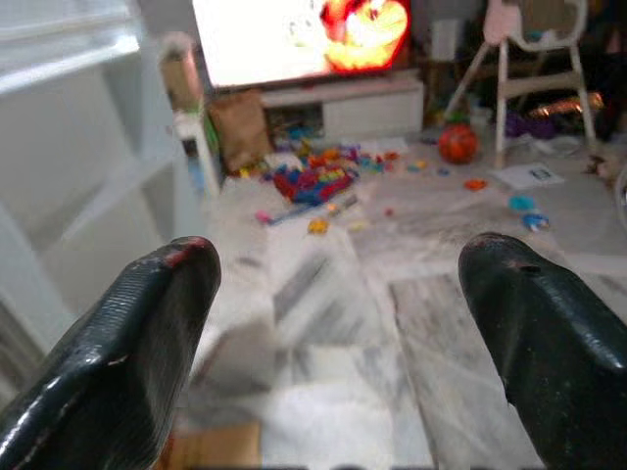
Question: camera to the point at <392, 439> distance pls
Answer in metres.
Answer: About 0.87 metres

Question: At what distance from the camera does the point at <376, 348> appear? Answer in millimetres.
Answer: About 1063 millimetres

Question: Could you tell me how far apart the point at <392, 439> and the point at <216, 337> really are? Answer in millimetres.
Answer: About 550 millimetres

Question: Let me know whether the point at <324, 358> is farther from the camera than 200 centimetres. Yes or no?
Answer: No

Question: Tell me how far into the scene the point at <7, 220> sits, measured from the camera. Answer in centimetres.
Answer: About 46 centimetres

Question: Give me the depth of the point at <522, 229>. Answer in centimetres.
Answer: About 144 centimetres

